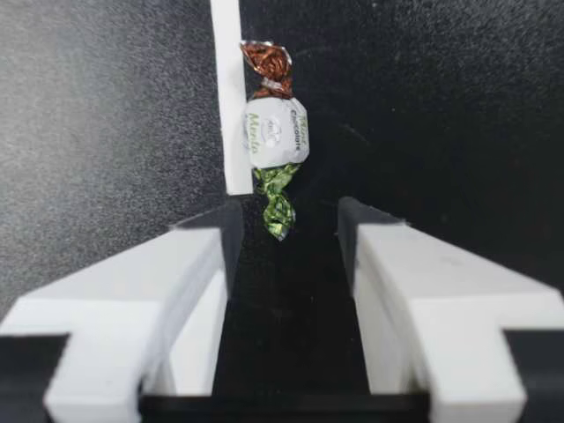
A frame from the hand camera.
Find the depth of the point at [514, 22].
0.164 m
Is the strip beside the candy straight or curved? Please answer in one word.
Straight
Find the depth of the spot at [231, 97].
0.168 m
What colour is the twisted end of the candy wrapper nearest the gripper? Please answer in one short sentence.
The twisted end nearest the gripper is green.
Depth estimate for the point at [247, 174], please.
0.171 m
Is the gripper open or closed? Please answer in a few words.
The gripper is open.
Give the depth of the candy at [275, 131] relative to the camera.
0.154 m
